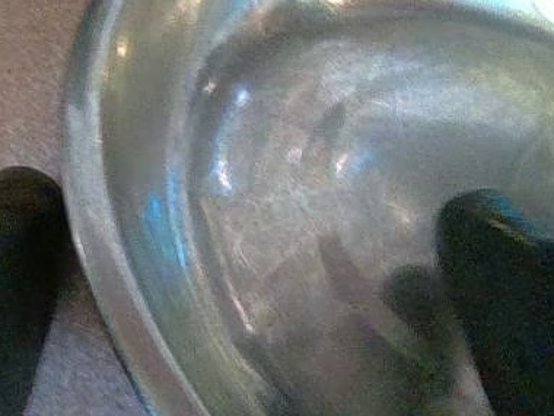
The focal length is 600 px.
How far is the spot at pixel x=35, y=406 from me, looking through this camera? In this image, the depth of the spot at pixel x=35, y=406 is roughly 8.9 centimetres.
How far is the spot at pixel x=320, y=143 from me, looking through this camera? In this image, the depth of the spot at pixel x=320, y=143 is roughly 12.6 centimetres.
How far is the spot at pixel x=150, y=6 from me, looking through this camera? In this image, the depth of the spot at pixel x=150, y=6 is roughly 10.4 centimetres.
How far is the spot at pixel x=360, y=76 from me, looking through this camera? In this image, the depth of the spot at pixel x=360, y=76 is roughly 14.1 centimetres.
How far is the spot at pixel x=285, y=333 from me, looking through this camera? In this image, the depth of the spot at pixel x=285, y=333 is roughly 10.1 centimetres.
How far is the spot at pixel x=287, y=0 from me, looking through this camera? In this image, the depth of the spot at pixel x=287, y=0 is roughly 13.7 centimetres.
